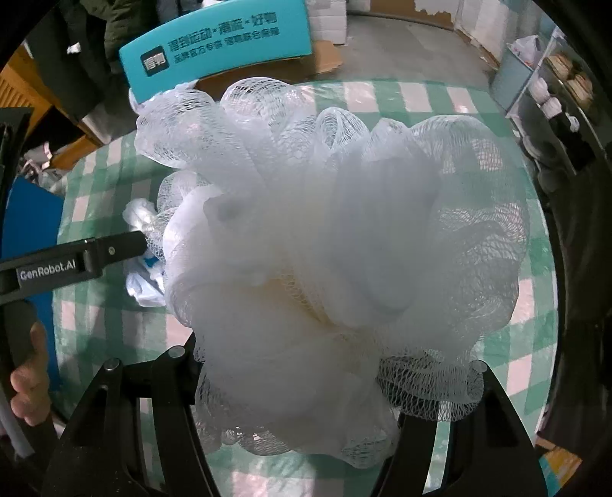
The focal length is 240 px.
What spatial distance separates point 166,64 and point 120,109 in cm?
43.5

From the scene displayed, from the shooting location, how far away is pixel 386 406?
0.198 feet

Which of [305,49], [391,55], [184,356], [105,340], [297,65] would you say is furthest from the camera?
[391,55]

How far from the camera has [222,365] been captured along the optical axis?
0.217 ft

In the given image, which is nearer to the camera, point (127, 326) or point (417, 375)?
point (417, 375)

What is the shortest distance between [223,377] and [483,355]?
0.193 meters

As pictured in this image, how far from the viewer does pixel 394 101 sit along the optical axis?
18.5 cm

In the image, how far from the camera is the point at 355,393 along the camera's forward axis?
0.214ft

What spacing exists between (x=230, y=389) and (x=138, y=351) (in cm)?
18.2

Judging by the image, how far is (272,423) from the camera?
6.1cm

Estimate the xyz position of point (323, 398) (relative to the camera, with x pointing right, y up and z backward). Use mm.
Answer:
(9, -48, -64)

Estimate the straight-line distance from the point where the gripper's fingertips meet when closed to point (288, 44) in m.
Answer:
0.402

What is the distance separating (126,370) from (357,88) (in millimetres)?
268

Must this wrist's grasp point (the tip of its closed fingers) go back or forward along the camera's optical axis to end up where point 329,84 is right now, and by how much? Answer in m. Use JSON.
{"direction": "forward", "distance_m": 0.061}

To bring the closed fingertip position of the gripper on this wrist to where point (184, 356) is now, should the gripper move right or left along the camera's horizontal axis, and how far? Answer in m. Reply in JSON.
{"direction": "left", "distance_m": 0.042}

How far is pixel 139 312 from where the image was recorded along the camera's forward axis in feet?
0.605

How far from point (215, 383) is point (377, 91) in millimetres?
255

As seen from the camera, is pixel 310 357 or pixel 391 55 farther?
pixel 391 55

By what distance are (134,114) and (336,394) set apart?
2.955 ft

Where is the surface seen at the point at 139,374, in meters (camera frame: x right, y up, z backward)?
(-0.057, -0.046, -0.062)

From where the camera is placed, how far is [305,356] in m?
0.068

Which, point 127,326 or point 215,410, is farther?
point 127,326

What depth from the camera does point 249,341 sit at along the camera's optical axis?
6.9cm

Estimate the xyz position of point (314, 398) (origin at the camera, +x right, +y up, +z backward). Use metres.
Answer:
(0.006, -0.048, -0.063)

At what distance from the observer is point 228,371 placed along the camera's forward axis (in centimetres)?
6.5

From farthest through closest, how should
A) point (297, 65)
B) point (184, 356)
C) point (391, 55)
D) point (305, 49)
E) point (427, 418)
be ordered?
point (391, 55), point (297, 65), point (305, 49), point (184, 356), point (427, 418)

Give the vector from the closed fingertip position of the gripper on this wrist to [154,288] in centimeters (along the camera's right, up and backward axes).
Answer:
(-11.0, 0.5, -2.7)
